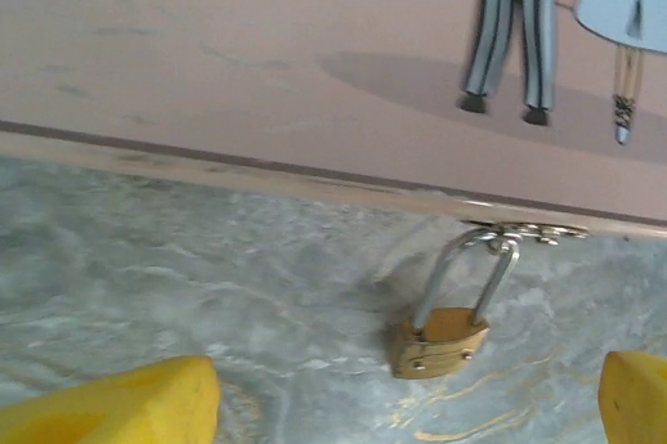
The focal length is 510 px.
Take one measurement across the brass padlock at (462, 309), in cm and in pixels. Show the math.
Real span: about 2.5 cm
Endpoints: (426, 289), (487, 323)
Apparent span = sqrt((487 - 426)^2 + (323 - 289)^2) = 70 px
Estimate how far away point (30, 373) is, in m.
0.14
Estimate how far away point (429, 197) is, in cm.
9.6
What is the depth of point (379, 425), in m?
0.18
